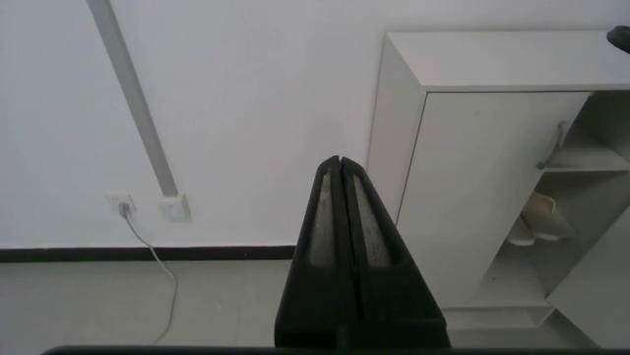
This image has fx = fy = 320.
Input: Guess how far the shelf at (x=517, y=281) is from the lens. Answer in m.
Output: Approx. 1.056 meters
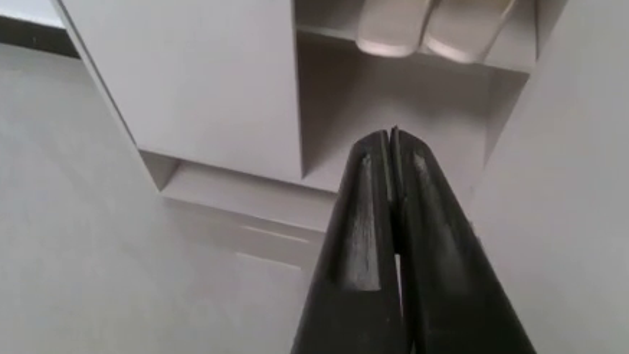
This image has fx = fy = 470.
Input: Guess how far the surface at (x=349, y=100) is from the lens. Answer in m.
Output: Approx. 0.841 meters
